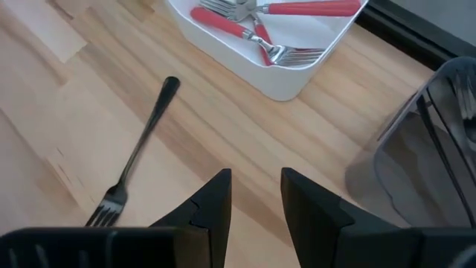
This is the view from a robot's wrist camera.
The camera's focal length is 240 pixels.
[request] Relative move from jaws to the dark fork at column 109, row 208, in millimetres? Roughly is fine. Answer in a sentence.
[reply] The move is 143 mm left, 104 mm down and 111 mm forward.
[request] Calculate the end-effector-frame translation, excluding approach, that aligns the gripper with the red handle at column 202, row 15. (in millimetres) Roughly is fine. Tell me briefly.
[reply] 54 mm left and 91 mm up in the gripper's frame.
[request] what's the in-plane offset to the white bin at column 303, row 32 from the tool tip's line
(in millimetres) Roughly is fine. Tell me briefly.
[reply] 73 mm right and 70 mm up, then it's aligned.
[request] depth from camera for the white bin at column 303, row 32
(in millimetres) Roughly is fine. Answer in a sentence.
[reply] The white bin at column 303, row 32 sits about 302 mm away.
